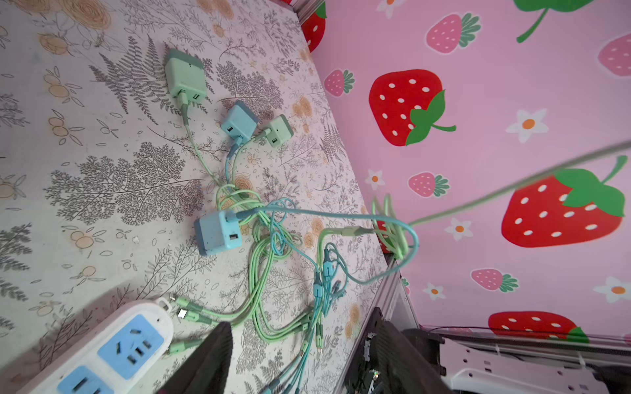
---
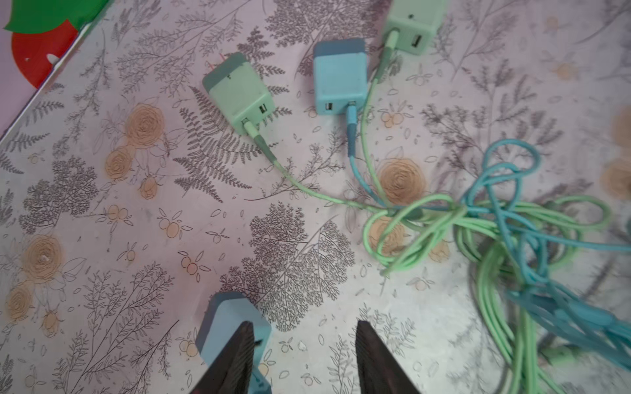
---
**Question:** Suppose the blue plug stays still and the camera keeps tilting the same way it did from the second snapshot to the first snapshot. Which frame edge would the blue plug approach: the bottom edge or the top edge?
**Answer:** The bottom edge.

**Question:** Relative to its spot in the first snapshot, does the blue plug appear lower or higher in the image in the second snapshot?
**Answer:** Higher.

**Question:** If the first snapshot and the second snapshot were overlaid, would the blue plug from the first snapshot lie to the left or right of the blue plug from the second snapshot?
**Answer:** Left.

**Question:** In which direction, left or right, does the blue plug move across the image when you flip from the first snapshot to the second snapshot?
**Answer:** Right.

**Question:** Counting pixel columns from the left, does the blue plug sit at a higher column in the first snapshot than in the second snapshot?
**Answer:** No.

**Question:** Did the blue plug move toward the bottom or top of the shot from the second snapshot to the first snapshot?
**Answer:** Bottom.

